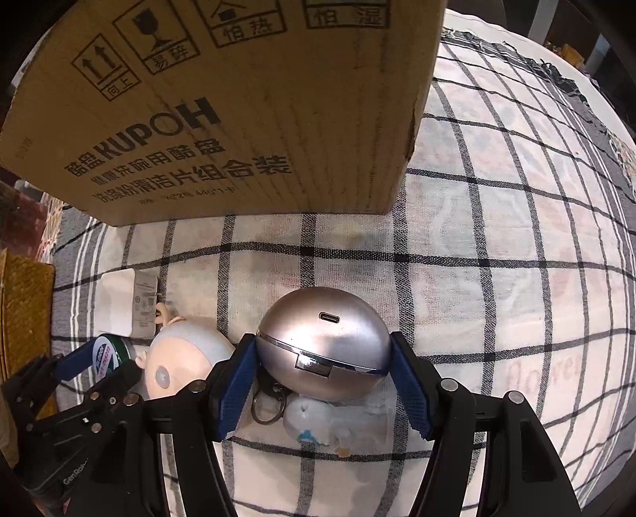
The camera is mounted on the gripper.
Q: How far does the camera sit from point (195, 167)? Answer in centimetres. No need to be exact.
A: 9 centimetres
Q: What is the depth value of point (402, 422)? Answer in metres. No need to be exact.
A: 0.11 metres
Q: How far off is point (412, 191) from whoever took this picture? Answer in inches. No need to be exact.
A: 5 inches
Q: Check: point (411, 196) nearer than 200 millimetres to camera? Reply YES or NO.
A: YES
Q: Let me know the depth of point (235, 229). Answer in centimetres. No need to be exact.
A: 14 centimetres
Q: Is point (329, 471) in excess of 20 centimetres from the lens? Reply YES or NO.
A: NO
